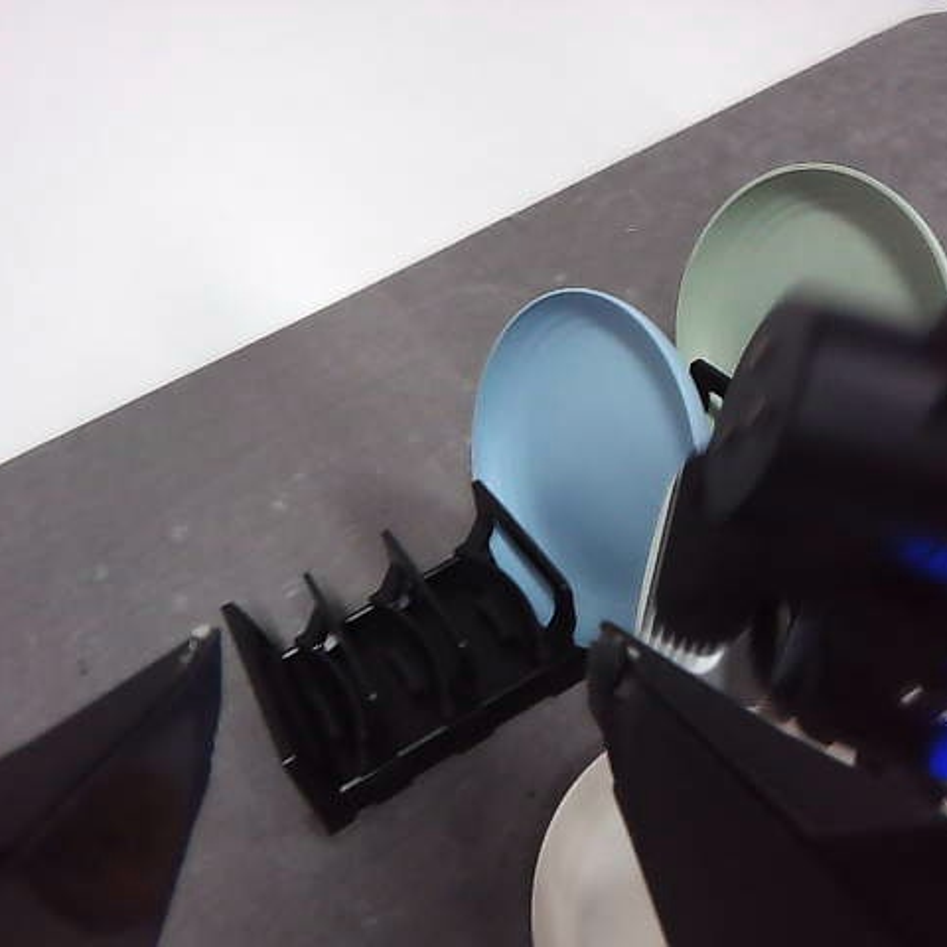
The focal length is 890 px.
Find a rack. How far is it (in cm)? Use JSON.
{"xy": [405, 661], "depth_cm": 54.8}
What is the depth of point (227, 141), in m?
0.762
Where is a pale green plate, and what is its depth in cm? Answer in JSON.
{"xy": [805, 249], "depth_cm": 53.7}
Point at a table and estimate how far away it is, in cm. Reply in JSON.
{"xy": [58, 575], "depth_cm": 70.3}
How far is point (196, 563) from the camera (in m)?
0.677
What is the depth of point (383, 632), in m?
0.568
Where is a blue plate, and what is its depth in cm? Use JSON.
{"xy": [579, 454], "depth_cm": 53.5}
